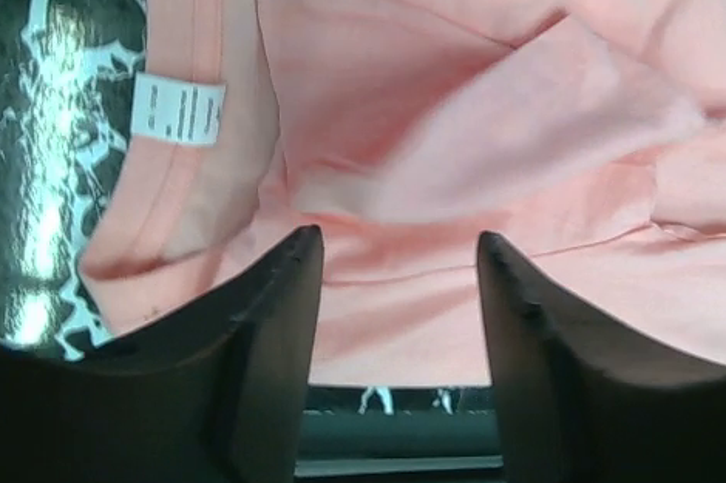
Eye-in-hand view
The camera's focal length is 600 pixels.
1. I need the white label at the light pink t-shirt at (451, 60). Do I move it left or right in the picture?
Right.
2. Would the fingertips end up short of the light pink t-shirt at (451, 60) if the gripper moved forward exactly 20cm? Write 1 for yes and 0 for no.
0
